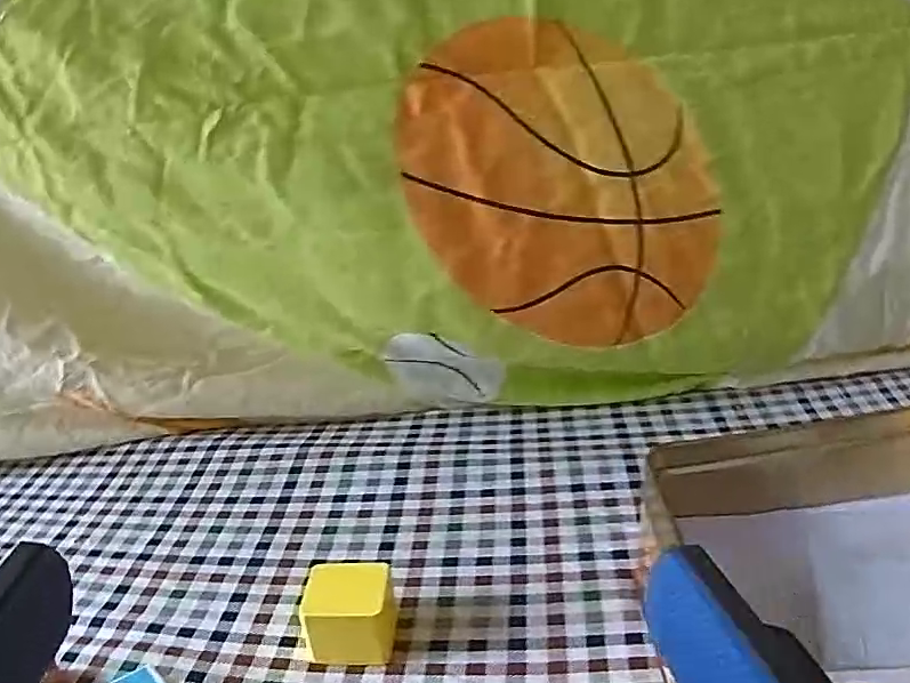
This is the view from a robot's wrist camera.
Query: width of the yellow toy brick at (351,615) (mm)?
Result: About 33 mm.
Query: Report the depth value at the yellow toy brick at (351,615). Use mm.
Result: The depth is 220 mm.
